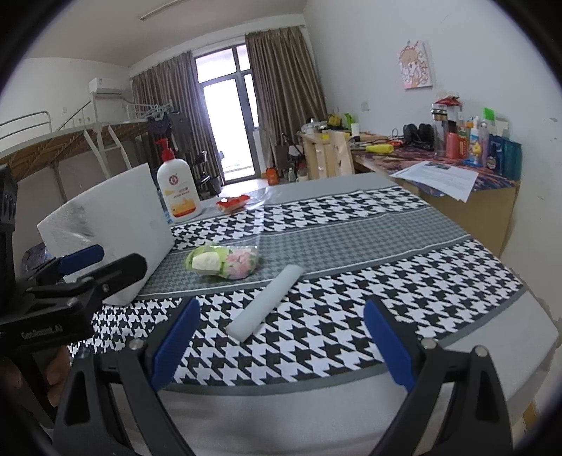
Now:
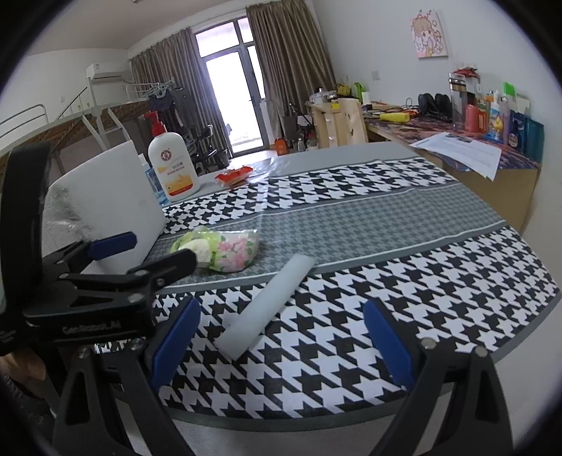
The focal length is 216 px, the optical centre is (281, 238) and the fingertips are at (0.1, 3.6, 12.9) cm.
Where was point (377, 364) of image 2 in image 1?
[353, 341]
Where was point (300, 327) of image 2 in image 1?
[292, 316]
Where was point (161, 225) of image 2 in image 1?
[169, 242]
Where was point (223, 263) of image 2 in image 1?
[230, 271]
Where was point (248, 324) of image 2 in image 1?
[252, 315]
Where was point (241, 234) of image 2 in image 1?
[245, 248]
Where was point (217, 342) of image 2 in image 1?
[226, 330]
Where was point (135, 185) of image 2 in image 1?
[149, 204]
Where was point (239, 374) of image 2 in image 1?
[245, 352]
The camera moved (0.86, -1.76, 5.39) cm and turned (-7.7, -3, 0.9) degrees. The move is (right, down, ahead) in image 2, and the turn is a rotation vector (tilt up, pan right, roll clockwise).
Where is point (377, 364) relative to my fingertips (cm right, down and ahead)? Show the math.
In image 1: (353, 341)
Lens distortion: too large to triangulate
Depth by eye ≈ 10.9 cm
Right of the camera ≈ 6.0 cm
Down from the camera ≈ 7.9 cm
Offset = (right, down, depth) - fingertips = (6.0, 7.9, 10.9) - (0.1, 3.6, 12.9) = (5.9, 4.3, -2.0) cm
Is that point where the fingertips would close? no
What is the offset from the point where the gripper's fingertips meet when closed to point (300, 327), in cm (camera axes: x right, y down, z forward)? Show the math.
In image 1: (292, 316)
Lens distortion: small
Corrected for the turn = (292, 316) rotated by (7.7, 3, -0.9) degrees = (304, 285)
Disparity in y = 285 - 327 = -42 px
Pixels from centre = 285 - 238 = 47 px
Depth = (focal length · move down - pixels from centre · move ahead) / disparity = (216 · (-1.76) - 47 · 5.39) / (-42) = (-380.16 - 253.33) / (-42) = -633.49 / (-42) = 15.1 cm
Right of the camera ≈ 1.4 cm
Down from the camera ≈ 6.6 cm
Offset = (right, down, depth) - fingertips = (1.4, 6.6, 15.1) - (0.1, 3.6, 12.9) = (1.3, 3.0, 2.2) cm
Is that point where the fingertips would close? no
